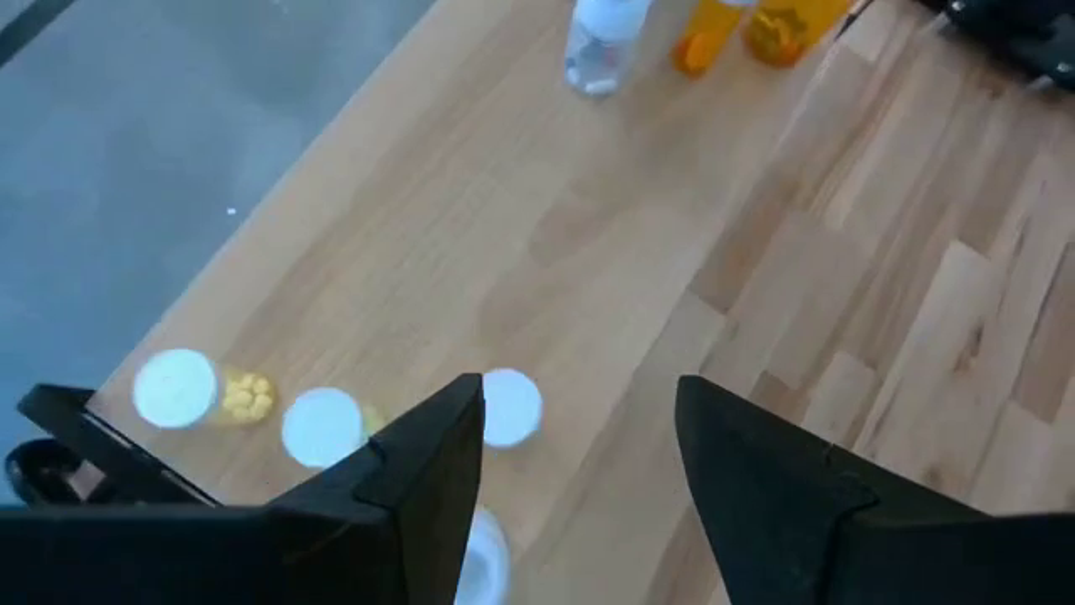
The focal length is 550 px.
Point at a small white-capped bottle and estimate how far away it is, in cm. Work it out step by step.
Position in the image: (602, 56)
Edges: (570, 33), (633, 52)
Size in the image = sqrt((633 - 570)^2 + (52 - 33)^2) = 66 px
True size ≈ 3.3 cm
Distance from the camera = focal length * true size / size in the image = 550 * 3.3 / 66 = 27.5 cm
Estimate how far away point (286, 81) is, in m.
1.344
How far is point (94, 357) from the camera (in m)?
1.157
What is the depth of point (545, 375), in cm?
25.7
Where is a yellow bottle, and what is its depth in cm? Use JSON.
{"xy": [790, 24], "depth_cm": 28.4}
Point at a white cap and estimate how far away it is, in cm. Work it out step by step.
Position in the image: (173, 392)
Edges: (133, 389), (217, 389)
Size in the image = 217 - 133 = 84 px
True size ≈ 2.7 cm
Distance from the camera = focal length * true size / size in the image = 550 * 2.7 / 84 = 17.7 cm
